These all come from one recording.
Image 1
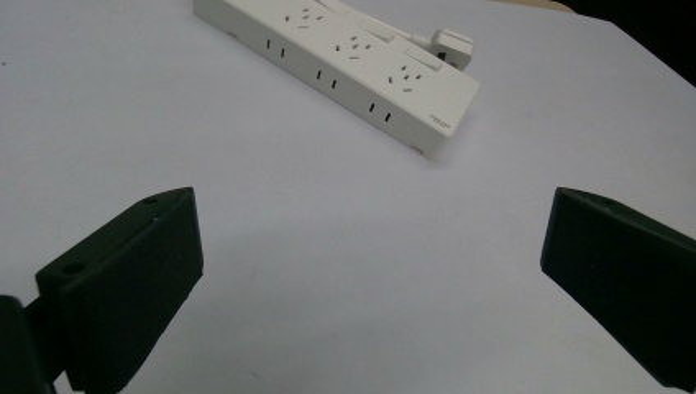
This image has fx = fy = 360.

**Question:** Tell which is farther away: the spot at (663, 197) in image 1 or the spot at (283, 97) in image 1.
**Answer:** The spot at (663, 197) in image 1.

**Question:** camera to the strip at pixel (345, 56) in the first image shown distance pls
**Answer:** Approximately 24.7 centimetres.

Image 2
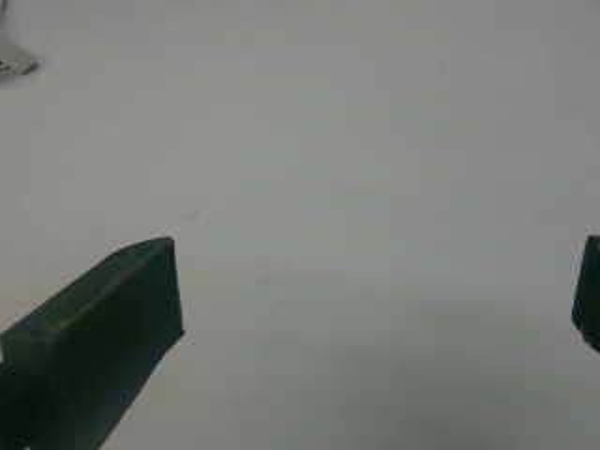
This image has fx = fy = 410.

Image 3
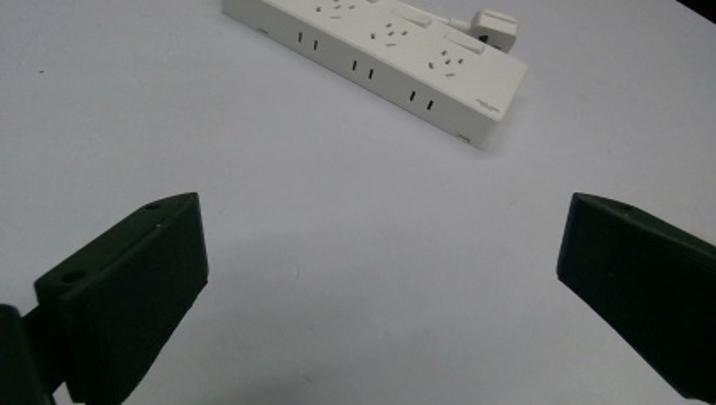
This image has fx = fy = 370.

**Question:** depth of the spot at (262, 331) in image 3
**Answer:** Approximately 14.0 centimetres.

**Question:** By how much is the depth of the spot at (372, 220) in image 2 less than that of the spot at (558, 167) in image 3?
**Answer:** 4.7 centimetres.

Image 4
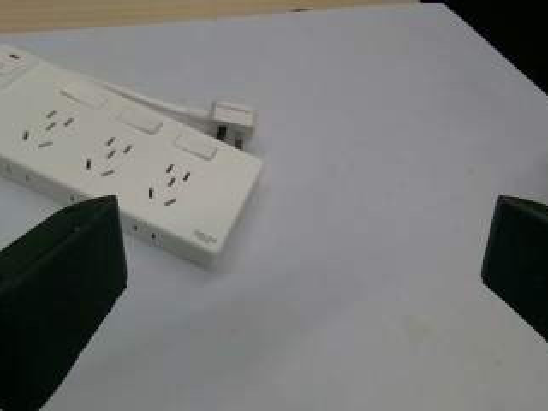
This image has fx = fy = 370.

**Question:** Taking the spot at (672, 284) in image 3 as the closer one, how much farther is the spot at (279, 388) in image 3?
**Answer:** Approximately 6.2 centimetres.

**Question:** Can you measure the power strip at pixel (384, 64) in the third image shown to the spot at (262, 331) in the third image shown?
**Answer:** Approximately 17.2 centimetres.

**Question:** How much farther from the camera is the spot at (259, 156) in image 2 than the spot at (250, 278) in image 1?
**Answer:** 7.4 centimetres.

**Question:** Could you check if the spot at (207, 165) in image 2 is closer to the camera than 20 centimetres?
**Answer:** No.

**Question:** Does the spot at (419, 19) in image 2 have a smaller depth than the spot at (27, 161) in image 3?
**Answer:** No.

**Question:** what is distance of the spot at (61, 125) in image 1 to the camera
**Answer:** Approximately 17.8 centimetres.

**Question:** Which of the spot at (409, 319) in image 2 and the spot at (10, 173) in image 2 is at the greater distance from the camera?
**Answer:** The spot at (10, 173) in image 2.

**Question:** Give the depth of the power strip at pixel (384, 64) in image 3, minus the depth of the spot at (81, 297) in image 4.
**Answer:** 15.6 centimetres.

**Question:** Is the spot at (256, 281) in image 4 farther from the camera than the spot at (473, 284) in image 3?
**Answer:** Yes.

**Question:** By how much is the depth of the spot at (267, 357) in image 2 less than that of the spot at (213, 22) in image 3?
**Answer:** 9.9 centimetres.

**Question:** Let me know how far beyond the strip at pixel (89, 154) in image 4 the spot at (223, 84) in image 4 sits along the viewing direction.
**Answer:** Approximately 10.3 centimetres.

